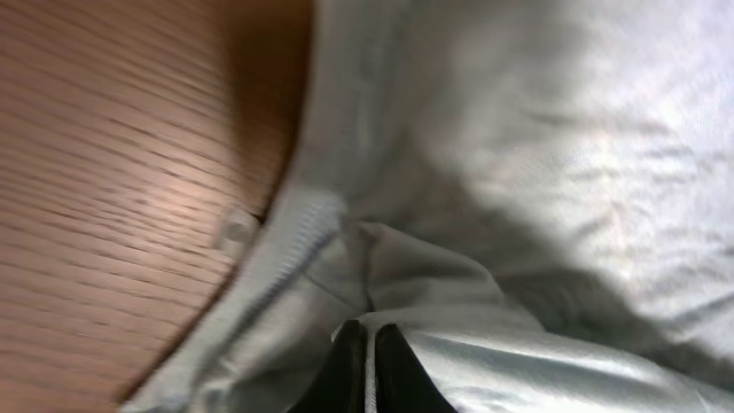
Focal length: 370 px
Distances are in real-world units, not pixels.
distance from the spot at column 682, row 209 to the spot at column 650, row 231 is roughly 15 millimeters
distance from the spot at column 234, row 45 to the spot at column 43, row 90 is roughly 50 millimeters
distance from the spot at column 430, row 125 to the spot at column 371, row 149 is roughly 20 millimeters
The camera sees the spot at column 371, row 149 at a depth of 115 millimeters.
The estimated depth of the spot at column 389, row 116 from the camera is 111 millimeters.
